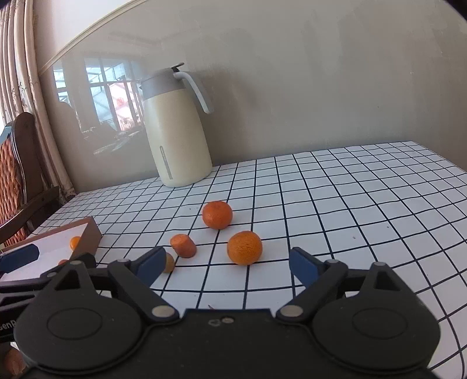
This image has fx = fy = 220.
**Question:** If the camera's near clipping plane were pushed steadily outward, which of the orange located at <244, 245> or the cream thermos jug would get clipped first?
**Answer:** The orange

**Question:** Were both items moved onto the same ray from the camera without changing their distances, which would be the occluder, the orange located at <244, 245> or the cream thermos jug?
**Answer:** The orange

